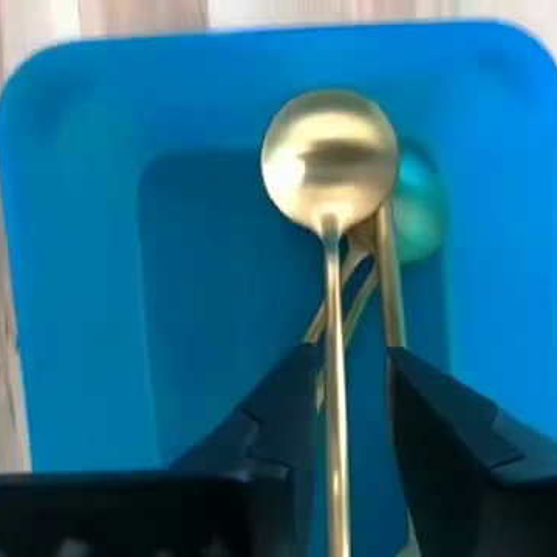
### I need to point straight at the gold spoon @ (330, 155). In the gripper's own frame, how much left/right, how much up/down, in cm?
0.6 to the left / 4.1 up

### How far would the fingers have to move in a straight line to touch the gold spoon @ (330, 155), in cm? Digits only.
5.3

